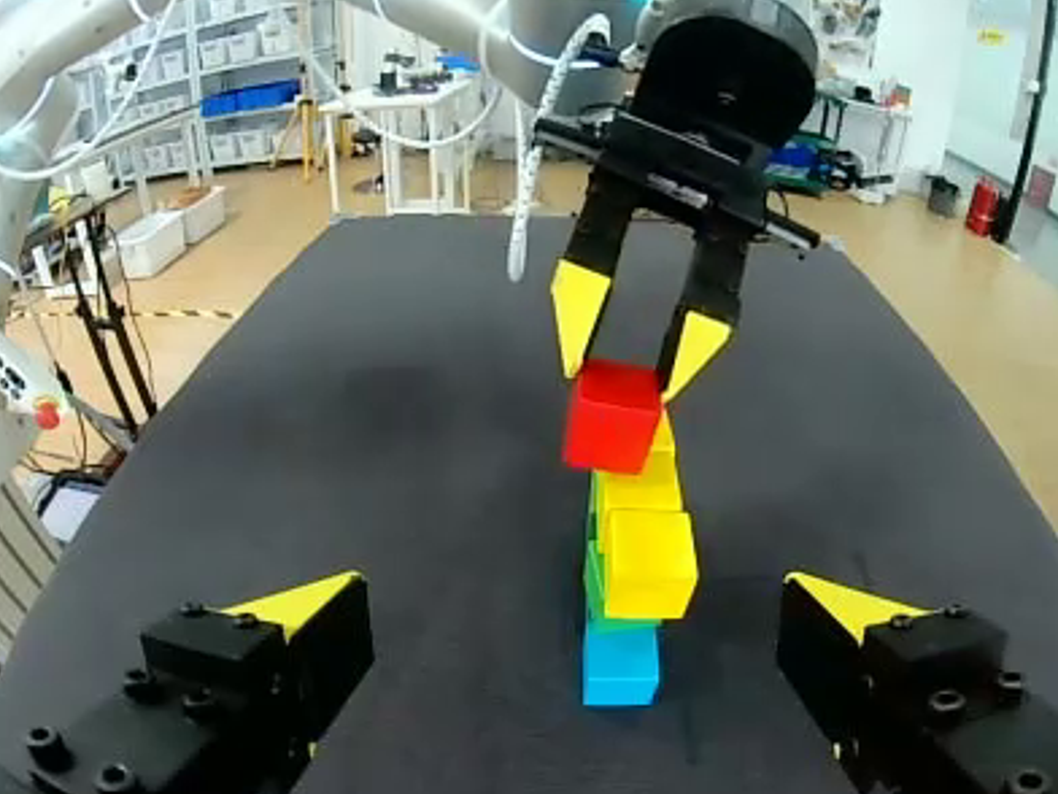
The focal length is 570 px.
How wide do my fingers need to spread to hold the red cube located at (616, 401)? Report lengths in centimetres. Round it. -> 3 centimetres
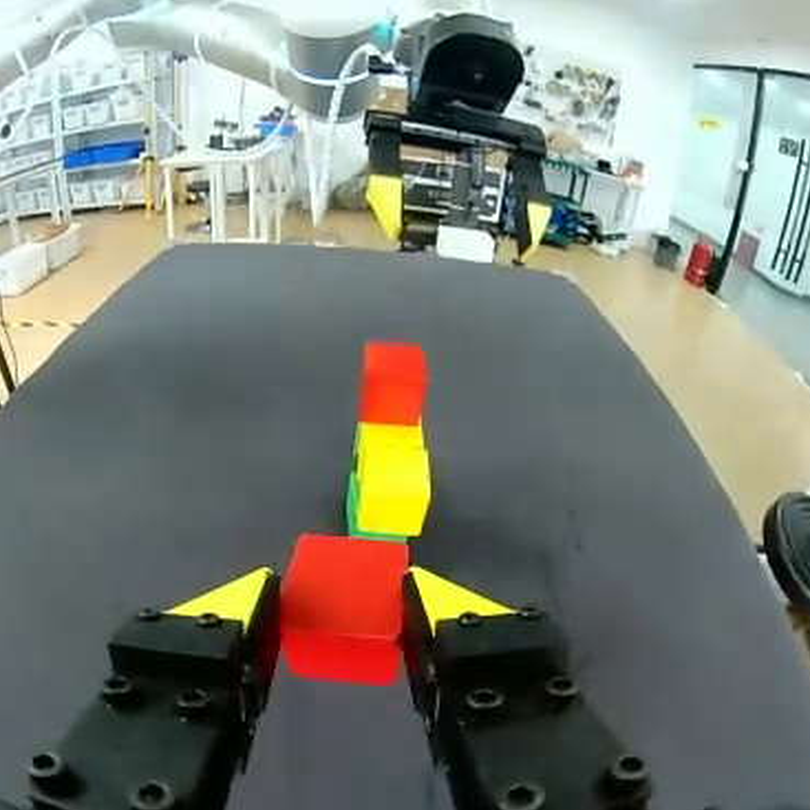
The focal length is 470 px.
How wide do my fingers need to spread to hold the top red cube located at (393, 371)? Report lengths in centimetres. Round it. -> 3 centimetres
